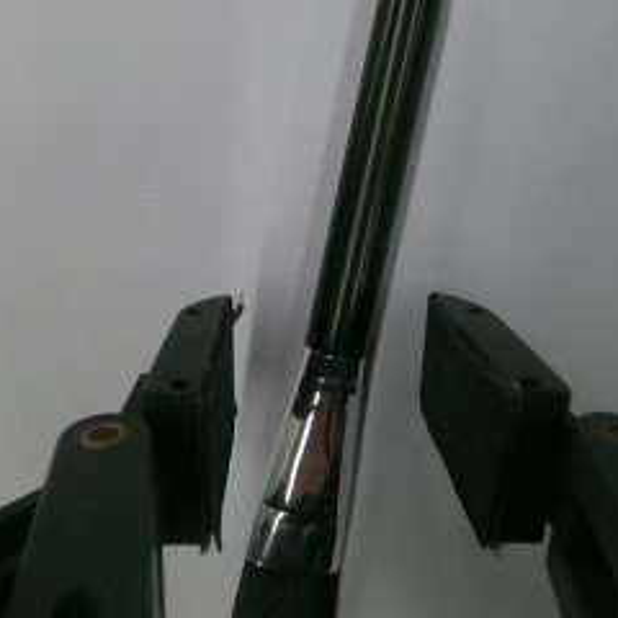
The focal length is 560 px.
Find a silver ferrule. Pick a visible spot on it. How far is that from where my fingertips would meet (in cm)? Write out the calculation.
Where the fingertips would meet: pixel (321, 345), depth ≈ 11.4 cm
Silver ferrule: pixel (302, 526), depth ≈ 9.8 cm
Forward = object depth - fingertip depth = 9.8 - 11.4 = -1.6 cm
Right of the fingertips ≈ -0.5 cm
Down from the fingertips ≈ 3.1 cm
Total distance = sqrt(forward^2 + right^2 + down^2) = sqrt((-1.6)^2 + (-0.5)^2 + 3.1^2) = 3.5 cm
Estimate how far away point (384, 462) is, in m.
0.114
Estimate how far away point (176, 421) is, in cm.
7.0
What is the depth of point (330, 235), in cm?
10.7
